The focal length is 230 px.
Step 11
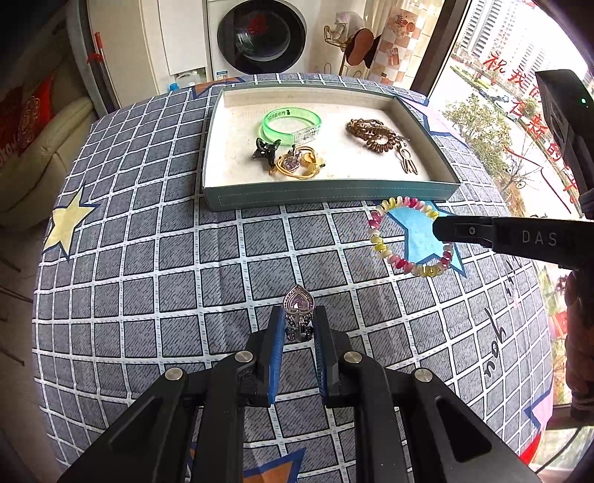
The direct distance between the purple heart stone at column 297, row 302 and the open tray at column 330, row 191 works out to 12 centimeters.
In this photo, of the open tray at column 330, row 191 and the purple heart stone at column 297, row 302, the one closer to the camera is the purple heart stone.
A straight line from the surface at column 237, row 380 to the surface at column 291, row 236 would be 16 centimeters long.
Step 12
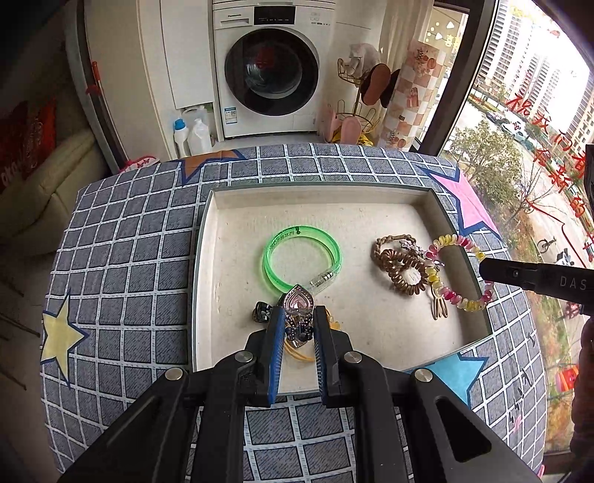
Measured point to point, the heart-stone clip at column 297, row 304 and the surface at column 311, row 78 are 107 centimeters apart.
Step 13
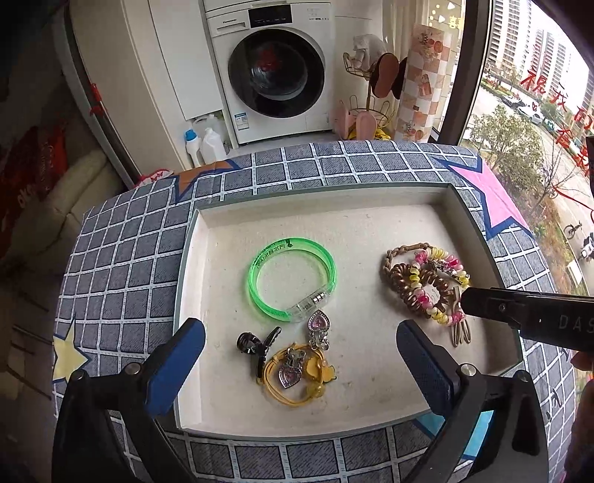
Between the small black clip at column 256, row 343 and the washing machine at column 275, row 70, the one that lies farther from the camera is the washing machine.
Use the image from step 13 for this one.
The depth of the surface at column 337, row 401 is 15 centimeters.
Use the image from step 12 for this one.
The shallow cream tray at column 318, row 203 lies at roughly 28 centimeters from the camera.
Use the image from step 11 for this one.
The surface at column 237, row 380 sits 6 centimeters from the camera.
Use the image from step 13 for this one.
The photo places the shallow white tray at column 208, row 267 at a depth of 22 centimeters.
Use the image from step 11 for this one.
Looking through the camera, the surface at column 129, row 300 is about 17 centimeters away.
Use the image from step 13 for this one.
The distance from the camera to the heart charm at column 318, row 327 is 17 centimeters.
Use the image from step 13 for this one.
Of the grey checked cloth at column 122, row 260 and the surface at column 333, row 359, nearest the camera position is the surface at column 333, row 359.
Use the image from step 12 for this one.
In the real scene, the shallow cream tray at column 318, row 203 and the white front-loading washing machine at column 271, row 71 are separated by 100 centimeters, point to point.
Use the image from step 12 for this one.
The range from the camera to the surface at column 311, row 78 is 81 centimeters.
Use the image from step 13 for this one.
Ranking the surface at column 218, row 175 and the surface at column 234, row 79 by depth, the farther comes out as the surface at column 234, row 79.
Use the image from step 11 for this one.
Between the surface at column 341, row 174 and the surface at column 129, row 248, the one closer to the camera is the surface at column 129, row 248.
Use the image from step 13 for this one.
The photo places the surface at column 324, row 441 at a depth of 13 centimeters.
